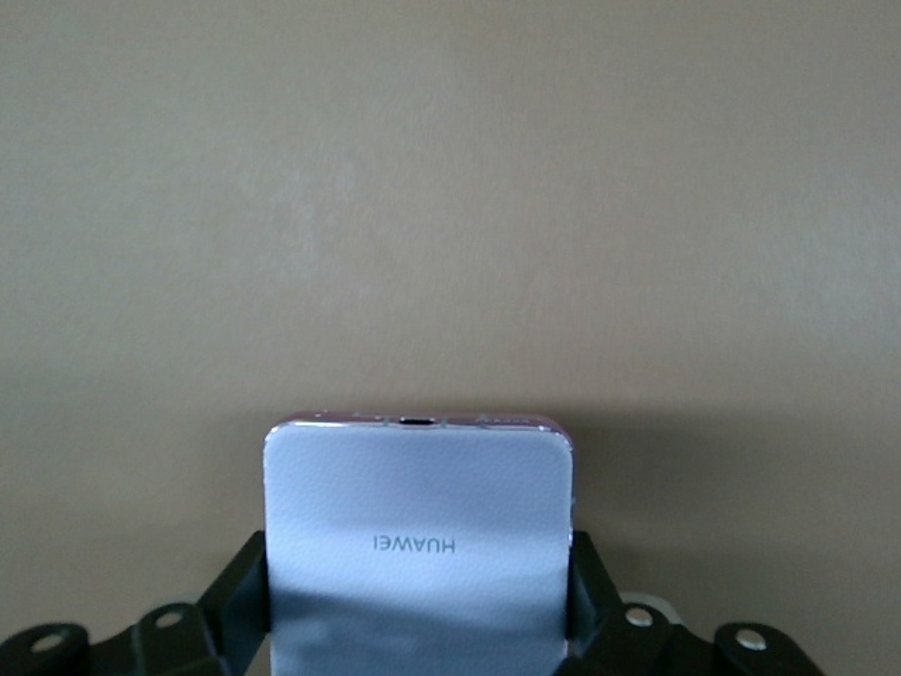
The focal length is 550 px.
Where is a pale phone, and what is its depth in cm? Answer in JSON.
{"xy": [420, 528], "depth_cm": 13.0}
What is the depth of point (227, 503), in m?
0.169
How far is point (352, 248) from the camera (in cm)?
16.7
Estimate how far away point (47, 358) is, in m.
0.167
